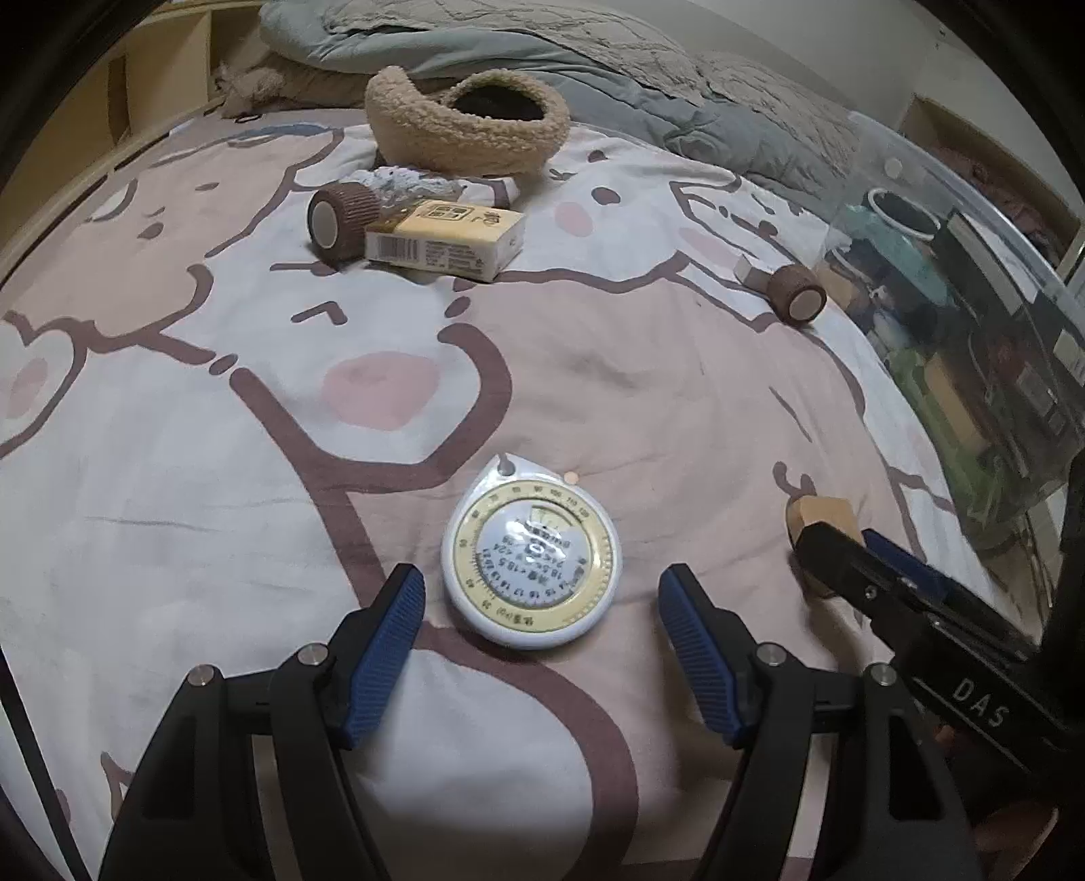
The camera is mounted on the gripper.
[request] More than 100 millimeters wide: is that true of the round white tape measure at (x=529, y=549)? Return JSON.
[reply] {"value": false}
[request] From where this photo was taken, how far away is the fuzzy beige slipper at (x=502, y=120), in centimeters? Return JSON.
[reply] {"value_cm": 19.2}
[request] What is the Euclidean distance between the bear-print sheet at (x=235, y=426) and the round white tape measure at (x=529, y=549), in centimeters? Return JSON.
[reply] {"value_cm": 11.5}
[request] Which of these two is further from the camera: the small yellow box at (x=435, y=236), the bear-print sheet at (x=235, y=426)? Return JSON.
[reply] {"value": "small yellow box"}
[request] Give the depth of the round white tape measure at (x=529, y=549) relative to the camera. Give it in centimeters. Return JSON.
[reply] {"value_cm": 11.3}
